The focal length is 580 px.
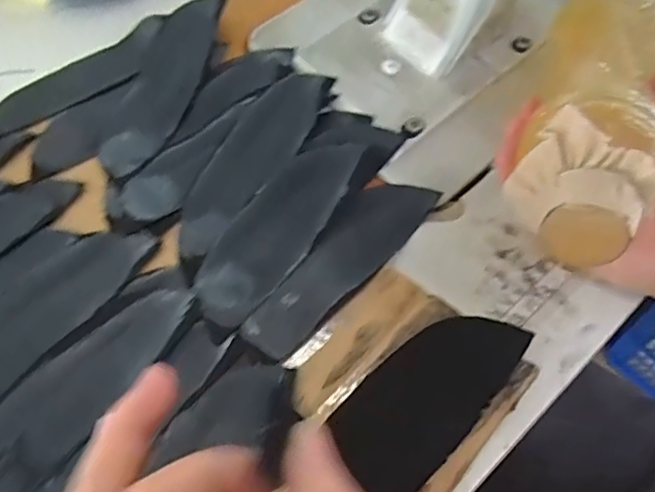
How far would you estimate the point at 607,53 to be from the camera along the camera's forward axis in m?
0.357

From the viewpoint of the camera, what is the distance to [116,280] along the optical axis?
0.315 metres

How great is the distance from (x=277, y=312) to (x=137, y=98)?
0.583 ft

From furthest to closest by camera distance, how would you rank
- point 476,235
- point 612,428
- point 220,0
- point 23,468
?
1. point 612,428
2. point 220,0
3. point 476,235
4. point 23,468

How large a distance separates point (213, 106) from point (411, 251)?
0.160m

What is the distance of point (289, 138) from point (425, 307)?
13.2cm

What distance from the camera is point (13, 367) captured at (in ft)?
0.949

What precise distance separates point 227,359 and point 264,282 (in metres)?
0.047

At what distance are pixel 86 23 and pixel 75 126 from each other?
112 mm

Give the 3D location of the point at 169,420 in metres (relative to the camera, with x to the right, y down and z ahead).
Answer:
(-0.076, 0.084, 0.277)

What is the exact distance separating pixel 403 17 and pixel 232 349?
23.8 cm

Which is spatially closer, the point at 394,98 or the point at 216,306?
the point at 216,306

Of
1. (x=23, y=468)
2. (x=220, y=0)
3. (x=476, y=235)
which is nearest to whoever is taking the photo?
(x=23, y=468)

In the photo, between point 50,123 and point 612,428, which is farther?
point 612,428

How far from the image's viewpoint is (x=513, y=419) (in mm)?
281

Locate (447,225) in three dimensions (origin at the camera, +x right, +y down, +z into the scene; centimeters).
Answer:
(7.1, -1.2, 34.6)

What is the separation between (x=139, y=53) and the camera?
393 mm

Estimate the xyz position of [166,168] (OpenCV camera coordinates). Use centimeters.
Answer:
(-9.7, -4.6, 34.8)

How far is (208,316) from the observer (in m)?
0.303

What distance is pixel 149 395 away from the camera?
0.599ft

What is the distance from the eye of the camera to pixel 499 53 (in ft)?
1.313

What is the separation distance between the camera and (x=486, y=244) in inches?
13.34
